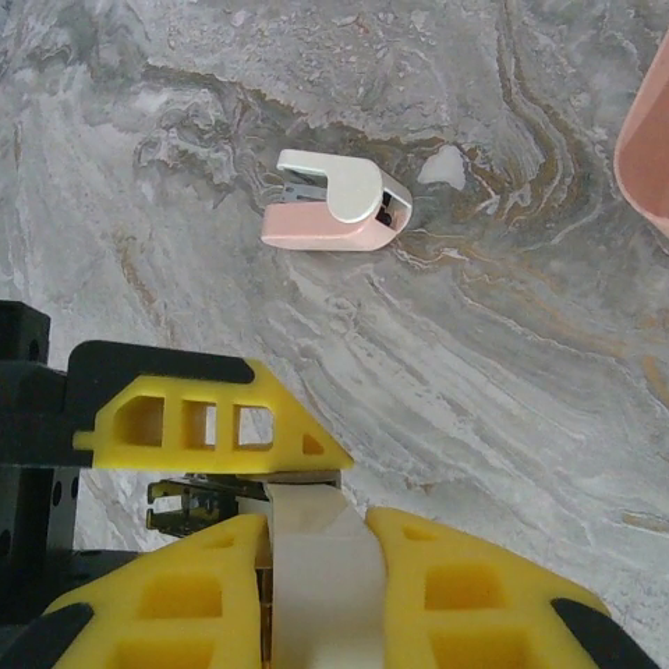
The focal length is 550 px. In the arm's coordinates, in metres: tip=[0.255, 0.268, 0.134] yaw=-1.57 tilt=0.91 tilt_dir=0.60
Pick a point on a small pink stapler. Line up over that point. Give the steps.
Small pink stapler: pixel (342, 202)
Spot straight below the gripper: (320, 541)
Gap right in the image ~ -0.047 m, after correcting for the viewing angle (in raw pixels, the point is right of the landing spot)
Gap up in the image ~ 0.117 m
Image right, in the arm's axes = (cos(yaw), sin(yaw)) = (cos(-1.57), sin(-1.57)) = (0.001, -1.000)
Image up, in the arm's axes = (-sin(yaw), cos(yaw)) = (1.000, 0.001)
Move = gap right * image right + gap up * image up = -0.047 * (0.001, -1.000) + 0.117 * (1.000, 0.001) = (0.117, 0.047) m
New position = tip + move = (0.255, 0.268) + (0.117, 0.047) = (0.372, 0.315) m
Length of the move = sqrt(0.117**2 + 0.047**2) = 0.126 m
Lined up before moving (within 0.02 m)? 0.126 >= 0.02, so no
